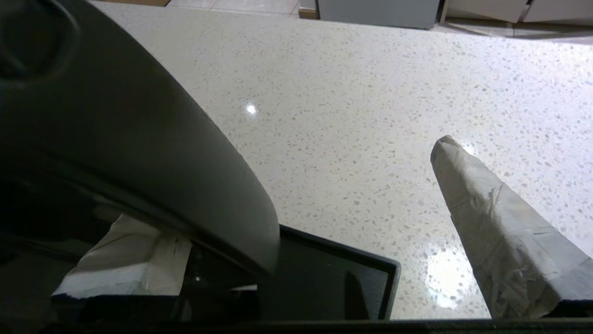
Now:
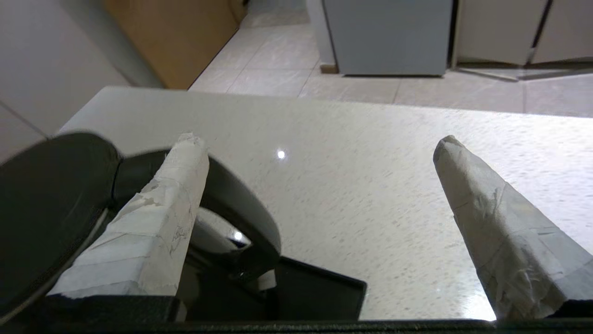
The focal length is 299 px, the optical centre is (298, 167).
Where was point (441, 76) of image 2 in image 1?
[428, 29]
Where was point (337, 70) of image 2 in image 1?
[318, 16]
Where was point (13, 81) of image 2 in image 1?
out of view
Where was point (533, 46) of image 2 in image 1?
[528, 3]
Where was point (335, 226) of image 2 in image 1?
[347, 182]
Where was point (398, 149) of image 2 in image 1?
[427, 84]
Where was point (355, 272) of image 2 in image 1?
[377, 246]
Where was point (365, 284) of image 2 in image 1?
[394, 262]
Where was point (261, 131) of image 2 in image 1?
[240, 57]
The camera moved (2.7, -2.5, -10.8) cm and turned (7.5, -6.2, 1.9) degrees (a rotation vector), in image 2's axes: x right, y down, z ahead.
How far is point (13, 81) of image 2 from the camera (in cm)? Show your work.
Same point in image 1: out of view, so can't triangulate
Depth ≈ 128.0 cm
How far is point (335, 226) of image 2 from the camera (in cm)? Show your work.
Same point in image 1: (347, 182)
Lens distortion: small
Corrected for the turn = (347, 182) rotated by (-7.5, 6.2, -1.9) degrees = (383, 220)
Parallax in x = 383 - 335 = 48 px
Pixels from centre = 383 - 298 = 85 px
Depth = (focal length · move right - pixels from centre · move ahead) / parallax = (299 · 2.7 - 85 · (-10.8)) / 48 = (807.3 - (-918)) / 48 = 1725.3 / 48 = 35.9 cm
